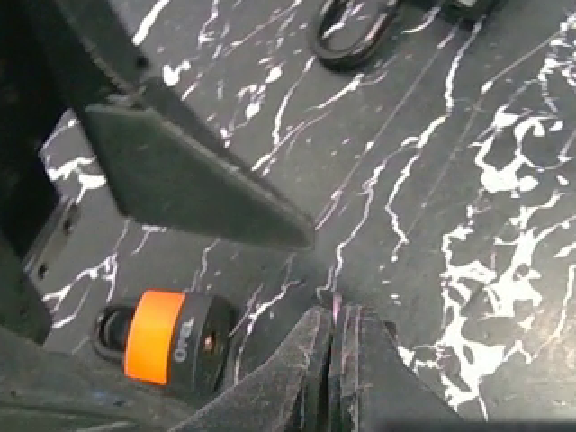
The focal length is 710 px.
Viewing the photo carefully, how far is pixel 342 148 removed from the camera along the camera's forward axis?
352mm

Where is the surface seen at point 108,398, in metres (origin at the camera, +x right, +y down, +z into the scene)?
(-0.044, 0.046, 0.182)

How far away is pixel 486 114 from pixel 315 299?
119 millimetres

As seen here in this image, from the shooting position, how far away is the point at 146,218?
26.9 centimetres

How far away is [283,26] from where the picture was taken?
387 mm

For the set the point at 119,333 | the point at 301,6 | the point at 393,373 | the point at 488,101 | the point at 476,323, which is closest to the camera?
the point at 393,373

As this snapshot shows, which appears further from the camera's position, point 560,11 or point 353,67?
point 353,67

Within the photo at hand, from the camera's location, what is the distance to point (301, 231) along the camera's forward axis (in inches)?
9.86

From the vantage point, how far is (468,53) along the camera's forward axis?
0.342m

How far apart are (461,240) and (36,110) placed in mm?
184

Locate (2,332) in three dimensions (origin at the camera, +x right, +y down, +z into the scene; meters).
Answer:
(-0.066, 0.027, 0.174)

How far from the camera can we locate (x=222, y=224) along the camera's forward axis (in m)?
0.259

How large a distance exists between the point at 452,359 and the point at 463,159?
3.67 inches

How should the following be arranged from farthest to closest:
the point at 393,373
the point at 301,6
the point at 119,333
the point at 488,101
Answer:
the point at 301,6 → the point at 119,333 → the point at 488,101 → the point at 393,373

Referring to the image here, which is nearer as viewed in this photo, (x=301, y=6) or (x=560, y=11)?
(x=560, y=11)

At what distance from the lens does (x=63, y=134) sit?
419mm

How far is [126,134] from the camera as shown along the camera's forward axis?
23.6 centimetres

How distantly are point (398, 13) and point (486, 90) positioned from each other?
65 millimetres

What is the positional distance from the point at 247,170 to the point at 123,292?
157 mm

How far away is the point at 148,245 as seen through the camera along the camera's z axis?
1.234 feet

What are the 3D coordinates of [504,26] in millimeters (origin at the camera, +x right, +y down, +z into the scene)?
(106, -93, 339)

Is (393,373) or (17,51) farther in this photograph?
(17,51)

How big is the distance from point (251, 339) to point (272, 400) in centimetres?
25.1
